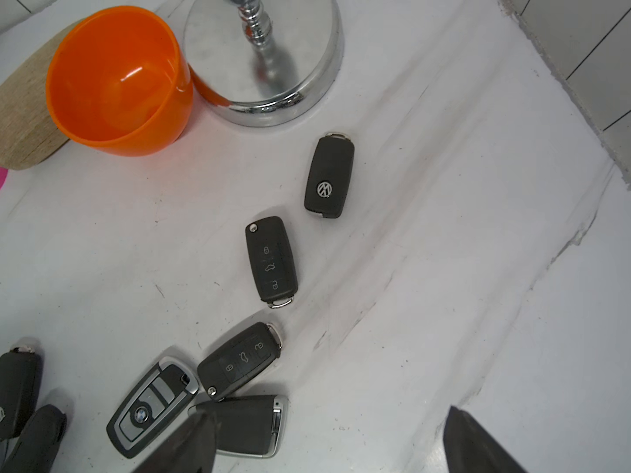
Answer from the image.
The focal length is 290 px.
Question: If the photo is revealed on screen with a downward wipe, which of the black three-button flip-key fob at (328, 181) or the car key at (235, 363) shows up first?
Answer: The black three-button flip-key fob

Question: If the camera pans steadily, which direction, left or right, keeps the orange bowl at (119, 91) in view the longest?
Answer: Left

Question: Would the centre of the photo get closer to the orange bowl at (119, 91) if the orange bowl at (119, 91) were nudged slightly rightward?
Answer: Yes

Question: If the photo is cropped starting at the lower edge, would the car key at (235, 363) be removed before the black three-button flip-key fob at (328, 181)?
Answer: Yes

